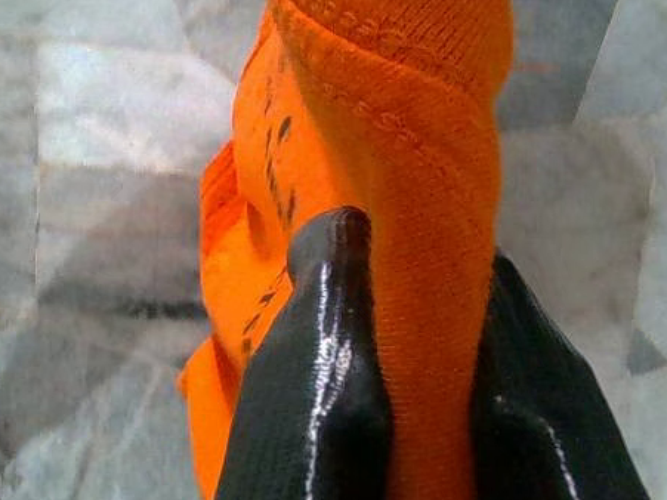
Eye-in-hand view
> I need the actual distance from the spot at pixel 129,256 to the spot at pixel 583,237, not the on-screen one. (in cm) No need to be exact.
54 cm.
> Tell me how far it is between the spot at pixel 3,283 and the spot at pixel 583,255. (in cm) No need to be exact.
67 cm.
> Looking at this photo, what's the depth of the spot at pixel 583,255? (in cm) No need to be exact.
74 cm.
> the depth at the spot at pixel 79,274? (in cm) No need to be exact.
66 cm.
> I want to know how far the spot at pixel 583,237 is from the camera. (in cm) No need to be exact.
74 cm.
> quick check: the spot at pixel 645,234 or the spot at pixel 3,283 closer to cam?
The spot at pixel 3,283.
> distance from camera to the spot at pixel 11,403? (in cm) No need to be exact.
63 cm.
